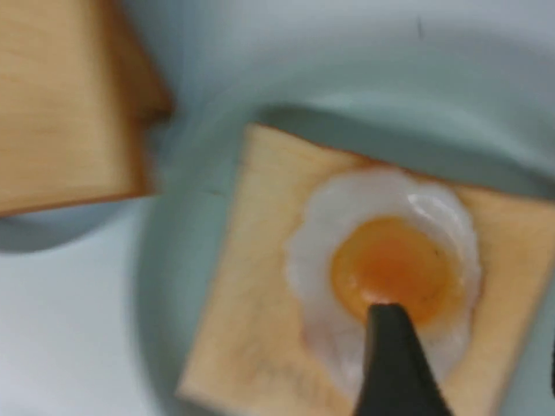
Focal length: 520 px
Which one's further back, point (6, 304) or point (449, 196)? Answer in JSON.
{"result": "point (6, 304)"}
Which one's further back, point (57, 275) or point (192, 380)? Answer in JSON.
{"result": "point (57, 275)"}
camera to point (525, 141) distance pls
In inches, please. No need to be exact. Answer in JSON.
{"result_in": 8}
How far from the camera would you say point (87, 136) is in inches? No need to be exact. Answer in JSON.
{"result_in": 8}
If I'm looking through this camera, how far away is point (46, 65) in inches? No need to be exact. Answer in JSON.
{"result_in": 8}
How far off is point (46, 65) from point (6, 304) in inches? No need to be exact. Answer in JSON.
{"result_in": 5}
